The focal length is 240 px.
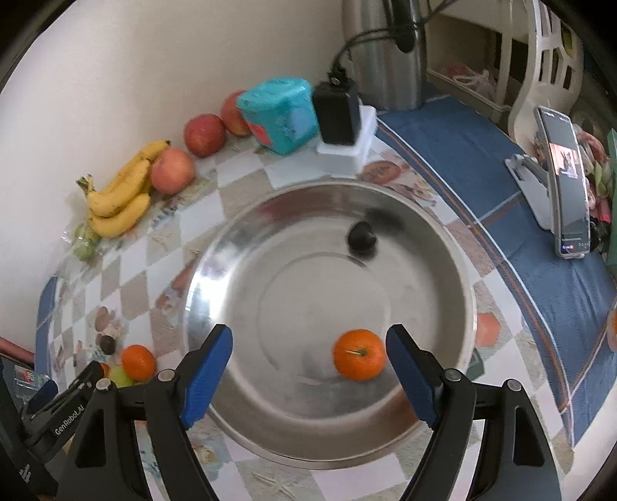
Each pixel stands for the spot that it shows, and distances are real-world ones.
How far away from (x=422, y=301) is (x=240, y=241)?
0.170 m

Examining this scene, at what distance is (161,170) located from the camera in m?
0.275

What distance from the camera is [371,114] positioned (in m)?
0.249

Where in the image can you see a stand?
[532, 194]

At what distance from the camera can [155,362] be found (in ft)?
0.667

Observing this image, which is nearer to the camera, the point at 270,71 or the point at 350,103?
the point at 350,103

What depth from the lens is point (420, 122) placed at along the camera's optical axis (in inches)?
10.38

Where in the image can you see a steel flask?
(390, 54)

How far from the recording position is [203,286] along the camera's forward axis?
200 millimetres

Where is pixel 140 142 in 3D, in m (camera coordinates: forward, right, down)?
(0.325, -0.321, -0.236)

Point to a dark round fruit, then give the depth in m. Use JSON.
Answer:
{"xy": [361, 238], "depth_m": 0.189}

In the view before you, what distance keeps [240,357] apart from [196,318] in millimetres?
52

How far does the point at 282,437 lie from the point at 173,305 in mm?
179

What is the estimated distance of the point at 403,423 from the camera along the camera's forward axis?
0.390ft

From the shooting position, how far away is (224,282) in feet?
0.702

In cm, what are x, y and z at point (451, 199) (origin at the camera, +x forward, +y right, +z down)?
(20.3, 14.8, -6.8)

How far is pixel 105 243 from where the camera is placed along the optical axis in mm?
338

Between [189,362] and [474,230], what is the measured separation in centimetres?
24.2

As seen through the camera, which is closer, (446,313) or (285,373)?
(446,313)

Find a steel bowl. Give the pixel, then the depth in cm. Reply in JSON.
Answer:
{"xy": [444, 247], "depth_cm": 15.5}

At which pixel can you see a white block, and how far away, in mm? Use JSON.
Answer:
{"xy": [342, 158], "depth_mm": 230}

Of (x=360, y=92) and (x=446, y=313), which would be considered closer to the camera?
(x=446, y=313)
